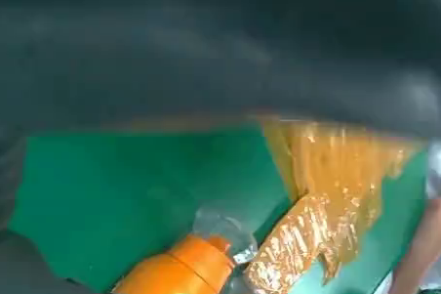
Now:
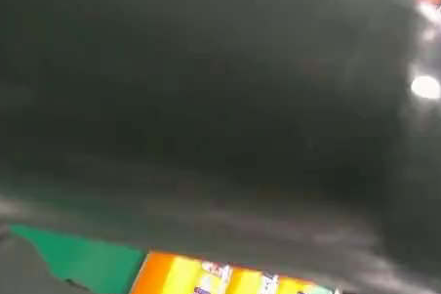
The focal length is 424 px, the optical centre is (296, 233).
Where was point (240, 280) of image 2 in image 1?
out of view
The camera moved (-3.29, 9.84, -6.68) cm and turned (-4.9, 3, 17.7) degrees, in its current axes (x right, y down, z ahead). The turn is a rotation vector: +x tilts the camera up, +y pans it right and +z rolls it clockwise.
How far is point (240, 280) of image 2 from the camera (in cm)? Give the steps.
Same point in image 1: out of view, so can't triangulate
Depth ≈ 42.5 cm
